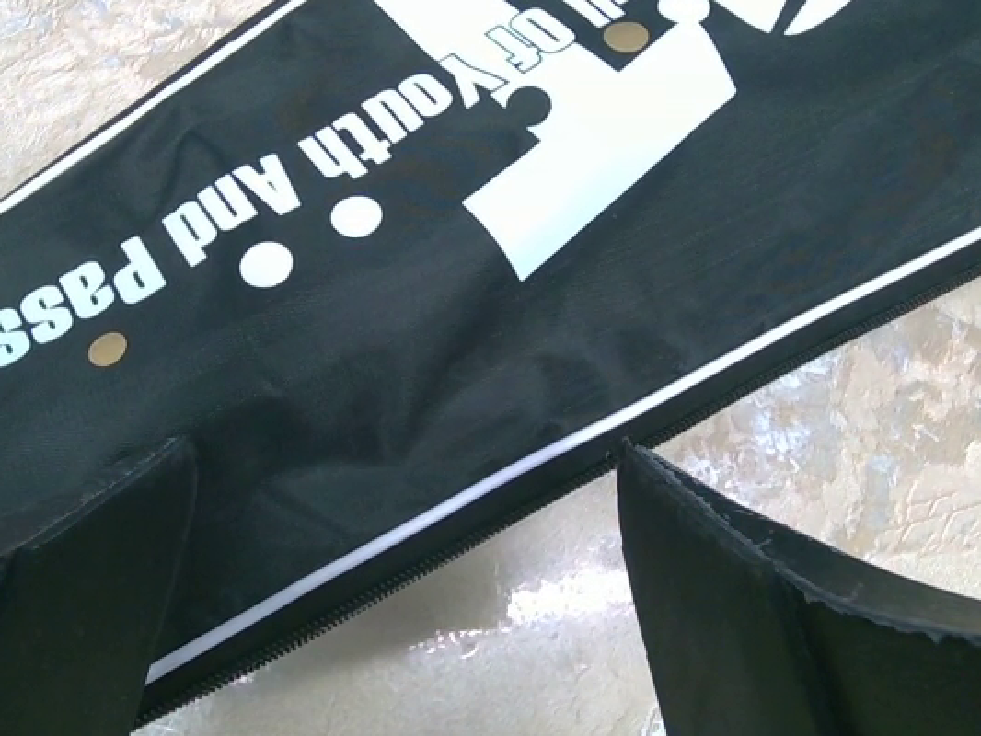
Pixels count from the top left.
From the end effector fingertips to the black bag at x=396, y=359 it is 2.4 centimetres.
